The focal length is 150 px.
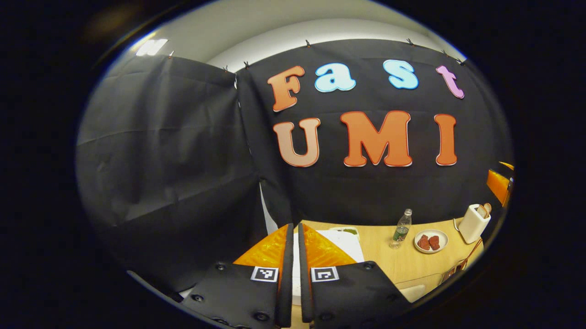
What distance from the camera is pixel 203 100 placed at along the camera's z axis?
75.0 cm

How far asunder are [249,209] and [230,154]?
1.610ft

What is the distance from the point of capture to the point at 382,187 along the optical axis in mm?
669

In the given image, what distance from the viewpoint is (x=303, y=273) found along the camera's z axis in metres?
0.063

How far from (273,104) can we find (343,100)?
1.640 ft

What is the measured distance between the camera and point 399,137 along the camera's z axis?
56.4 centimetres

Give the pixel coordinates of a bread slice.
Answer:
(484, 209)

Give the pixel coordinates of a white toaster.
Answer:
[473,223]

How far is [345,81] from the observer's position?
64.9 cm

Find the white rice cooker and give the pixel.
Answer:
(349, 241)

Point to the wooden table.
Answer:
(380, 262)

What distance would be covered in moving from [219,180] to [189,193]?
0.229 metres

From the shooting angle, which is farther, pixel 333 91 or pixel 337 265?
pixel 333 91

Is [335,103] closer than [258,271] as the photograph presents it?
No

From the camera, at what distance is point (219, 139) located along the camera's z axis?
0.859 metres

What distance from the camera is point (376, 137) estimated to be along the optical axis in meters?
0.631

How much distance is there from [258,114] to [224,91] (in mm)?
390

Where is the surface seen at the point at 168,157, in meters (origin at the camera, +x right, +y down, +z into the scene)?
(-0.605, -0.052, 0.513)

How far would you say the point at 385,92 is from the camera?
54.4 cm

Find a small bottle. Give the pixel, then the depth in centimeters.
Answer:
(401, 226), 41.6 centimeters

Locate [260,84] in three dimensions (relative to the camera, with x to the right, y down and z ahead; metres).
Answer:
(-0.269, -0.753, 0.981)

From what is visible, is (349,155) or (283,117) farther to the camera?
(283,117)
